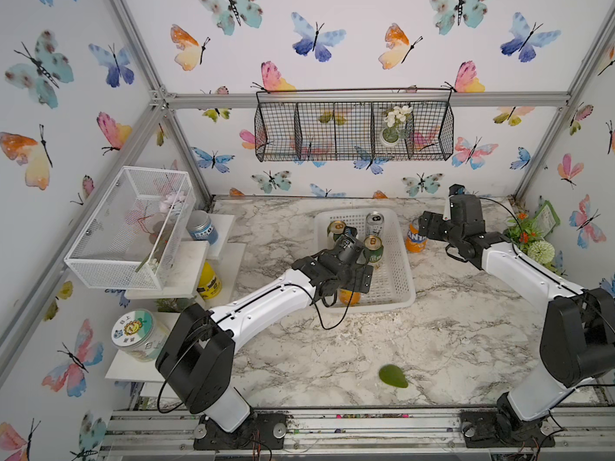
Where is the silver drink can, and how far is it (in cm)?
(374, 220), 97.5 cm
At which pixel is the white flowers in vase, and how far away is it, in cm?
(396, 118), 90.5 cm
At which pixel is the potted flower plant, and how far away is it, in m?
(520, 231), 0.926 m
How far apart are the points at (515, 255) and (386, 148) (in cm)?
53.3
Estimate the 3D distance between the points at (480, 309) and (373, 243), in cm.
36.5
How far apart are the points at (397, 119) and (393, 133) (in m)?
0.067
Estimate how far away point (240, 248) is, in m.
1.083
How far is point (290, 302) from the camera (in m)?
0.547
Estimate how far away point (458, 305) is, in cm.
96.2
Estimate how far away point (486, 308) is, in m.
0.955
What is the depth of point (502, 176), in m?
1.186
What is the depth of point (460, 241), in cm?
69.8
